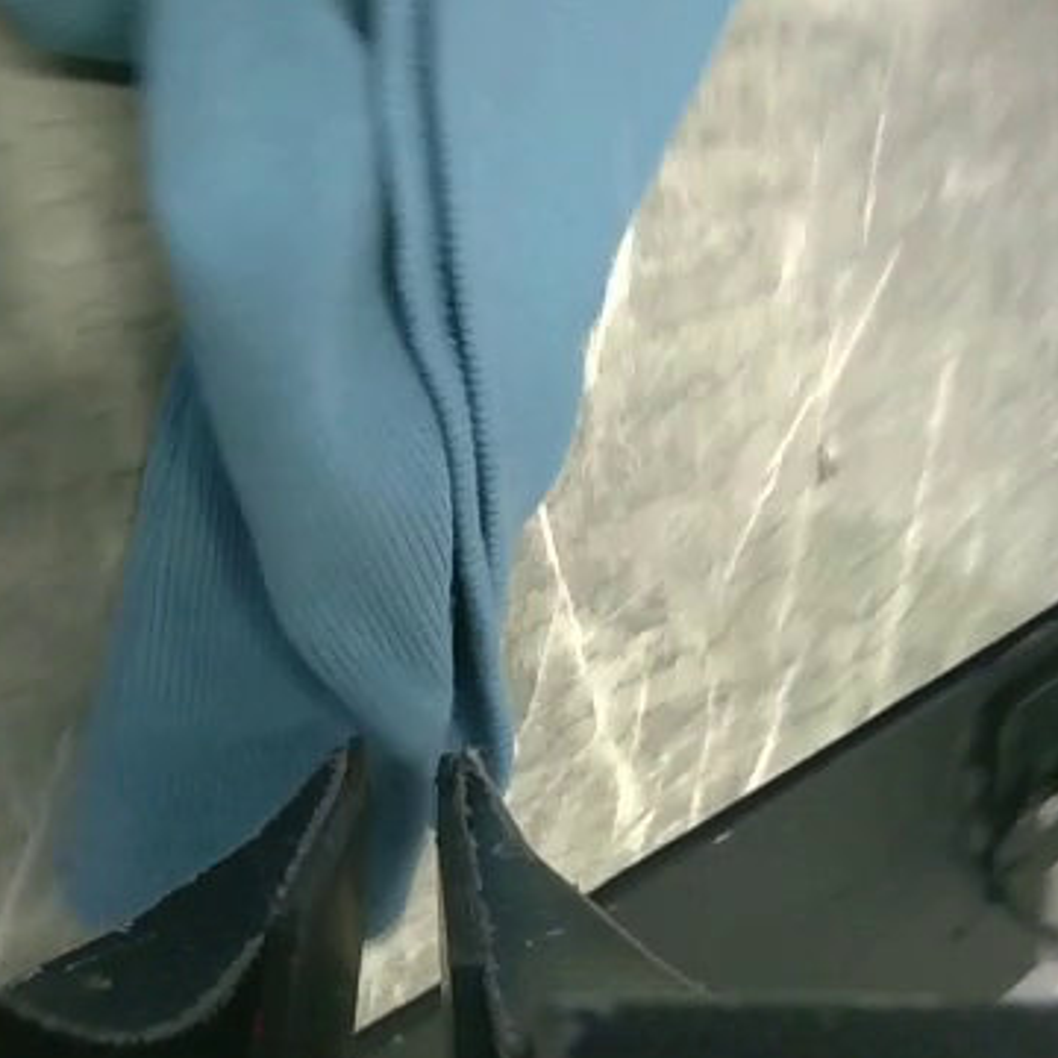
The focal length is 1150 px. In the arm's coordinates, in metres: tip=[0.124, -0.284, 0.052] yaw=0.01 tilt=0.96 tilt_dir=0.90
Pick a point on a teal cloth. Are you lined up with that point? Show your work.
Teal cloth: pixel (409, 124)
Spot straight below the gripper: (293, 735)
Gap right in the picture ≈ 0.008 m
Gap up in the picture ≈ 0.082 m
Picture right, in the arm's axes = (cos(yaw), sin(yaw)) = (cos(0.01), sin(0.01)) = (1.000, 0.010)
Picture up, in the arm's axes = (-sin(yaw), cos(yaw)) = (-0.010, 1.000)
Move = gap right × picture right + gap up × picture up = 0.008 × (1.000, 0.010) + 0.082 × (-0.010, 1.000) = (0.007, 0.082) m
Goal = tip + move = (0.124, -0.284) + (0.007, 0.082) = (0.131, -0.202) m
Length of the move = √(0.007² + 0.082²) = 0.082 m
Lined up (within 0.02 m)? 0.082 ≥ 0.02, so no
